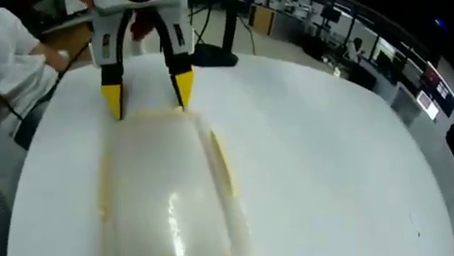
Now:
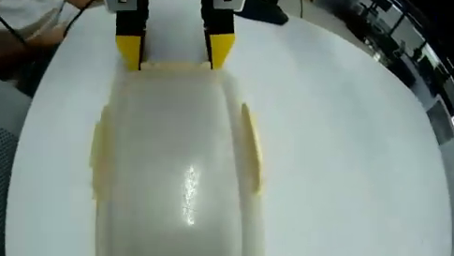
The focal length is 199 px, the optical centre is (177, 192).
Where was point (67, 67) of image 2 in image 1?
[58, 122]
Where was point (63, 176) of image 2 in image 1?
[62, 213]
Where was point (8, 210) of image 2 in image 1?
[10, 246]
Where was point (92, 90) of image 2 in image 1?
[81, 140]
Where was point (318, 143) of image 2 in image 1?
[282, 156]
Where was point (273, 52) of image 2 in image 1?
[232, 89]
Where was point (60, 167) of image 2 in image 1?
[59, 205]
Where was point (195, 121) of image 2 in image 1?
[170, 156]
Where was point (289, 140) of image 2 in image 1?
[254, 158]
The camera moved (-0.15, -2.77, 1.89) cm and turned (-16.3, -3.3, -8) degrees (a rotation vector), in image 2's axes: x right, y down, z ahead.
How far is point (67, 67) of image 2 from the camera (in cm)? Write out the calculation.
Same point in image 1: (58, 122)
Lens distortion: too large to triangulate
Depth ≈ 17.0 cm
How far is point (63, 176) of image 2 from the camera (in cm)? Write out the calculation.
Same point in image 1: (62, 213)
Lens distortion: too large to triangulate
Depth ≈ 13.9 cm
